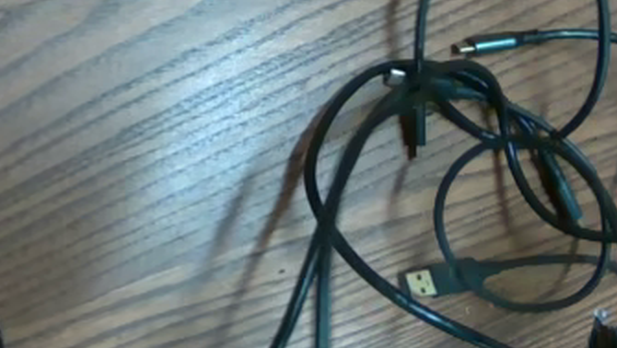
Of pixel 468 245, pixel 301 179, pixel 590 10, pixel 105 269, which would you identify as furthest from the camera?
pixel 590 10

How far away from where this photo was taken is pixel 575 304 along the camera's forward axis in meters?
0.30

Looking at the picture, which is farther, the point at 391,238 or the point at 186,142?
the point at 391,238

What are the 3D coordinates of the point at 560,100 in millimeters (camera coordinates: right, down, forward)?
(127, -38, 302)

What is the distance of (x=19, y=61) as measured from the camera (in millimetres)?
232

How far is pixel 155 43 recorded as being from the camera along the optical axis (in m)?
0.25

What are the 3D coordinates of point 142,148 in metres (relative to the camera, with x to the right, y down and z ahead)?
(-0.068, -0.011, 0.245)

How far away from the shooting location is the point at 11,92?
231 millimetres

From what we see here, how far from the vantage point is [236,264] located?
0.25 m

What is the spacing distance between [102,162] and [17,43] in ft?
0.19

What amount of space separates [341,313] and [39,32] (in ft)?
0.57

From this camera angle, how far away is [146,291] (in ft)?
0.80

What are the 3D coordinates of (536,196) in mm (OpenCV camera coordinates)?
(112, 11, 296)

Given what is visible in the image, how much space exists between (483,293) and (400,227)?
0.05 meters

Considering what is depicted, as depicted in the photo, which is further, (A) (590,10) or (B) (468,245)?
(A) (590,10)

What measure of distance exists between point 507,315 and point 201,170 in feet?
0.53

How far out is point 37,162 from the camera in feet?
0.77

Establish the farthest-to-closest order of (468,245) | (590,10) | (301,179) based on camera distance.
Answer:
(590,10) → (468,245) → (301,179)

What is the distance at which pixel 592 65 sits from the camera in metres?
0.31

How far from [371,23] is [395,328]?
14.0 centimetres

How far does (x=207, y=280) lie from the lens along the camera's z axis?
0.25m

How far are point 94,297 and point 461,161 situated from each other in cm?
17.3

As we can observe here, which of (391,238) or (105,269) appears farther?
(391,238)
